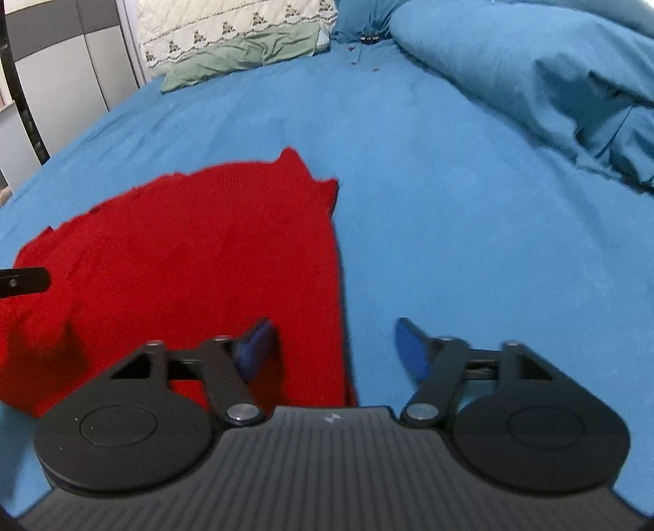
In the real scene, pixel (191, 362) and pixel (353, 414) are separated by fifty-two millimetres, point to point.
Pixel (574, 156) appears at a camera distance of two hundred fifty-four millimetres.
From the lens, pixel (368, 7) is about eight hundred eighty-two millimetres away.
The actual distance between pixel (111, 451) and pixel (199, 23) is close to one thousand five hundred thirty-five millimetres.
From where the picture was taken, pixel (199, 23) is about nine hundred twenty-three millimetres away.
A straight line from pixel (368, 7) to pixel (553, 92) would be one thousand seventy-four millimetres long.
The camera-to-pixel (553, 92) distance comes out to two hundred thirty-two millimetres.
